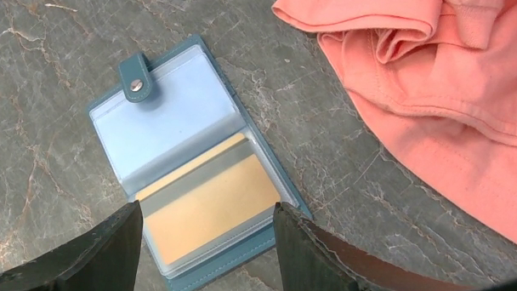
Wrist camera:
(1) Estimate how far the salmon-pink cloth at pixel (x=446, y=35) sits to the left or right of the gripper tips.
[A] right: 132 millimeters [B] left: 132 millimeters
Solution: [A] right: 132 millimeters
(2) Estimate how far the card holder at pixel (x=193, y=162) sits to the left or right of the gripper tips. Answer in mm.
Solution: Left: 10 millimeters.
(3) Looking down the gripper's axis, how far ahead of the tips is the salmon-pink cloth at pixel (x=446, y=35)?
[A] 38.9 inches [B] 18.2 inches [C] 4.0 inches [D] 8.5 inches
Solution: [C] 4.0 inches
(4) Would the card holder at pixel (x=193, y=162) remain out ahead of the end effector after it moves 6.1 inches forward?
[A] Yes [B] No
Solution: [B] No
